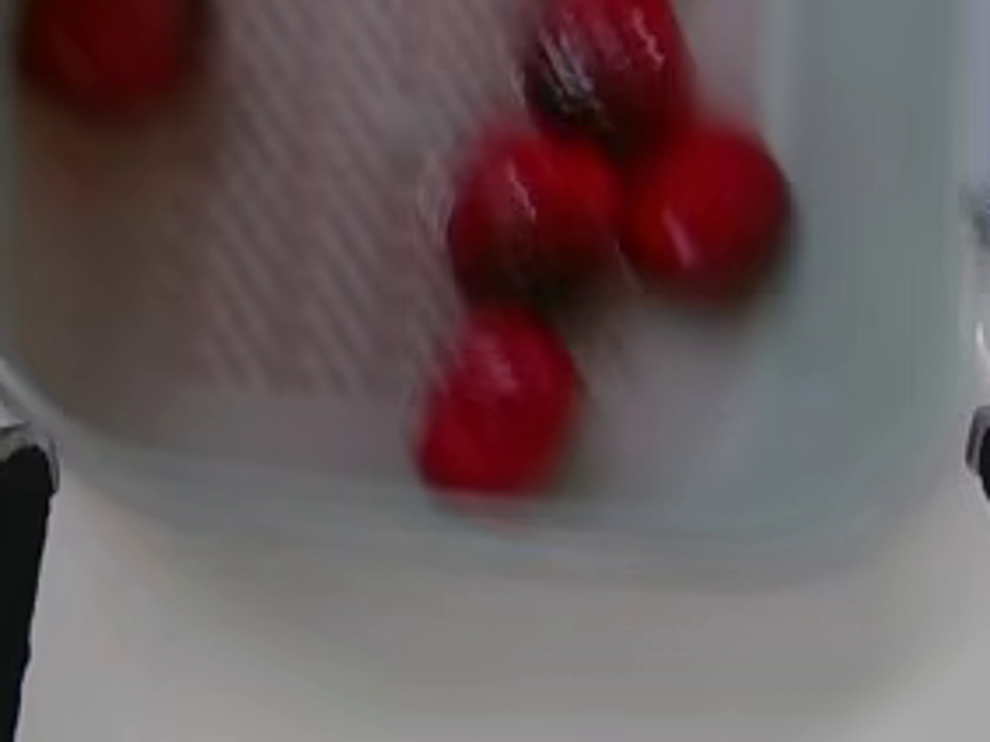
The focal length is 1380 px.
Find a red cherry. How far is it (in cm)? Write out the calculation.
Position in the image: (505, 400)
Edge pixels: (475, 490), (531, 321)
Size in the image = √((531 - 475)² + (490 - 321)²) = 178 px
True size ≈ 3.0 cm
Depth = focal length · true size / size in the image = 1380 · 3.0 / 178 = 23.3 cm
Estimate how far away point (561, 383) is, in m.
0.232
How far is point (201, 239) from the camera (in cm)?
23.4
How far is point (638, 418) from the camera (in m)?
0.245
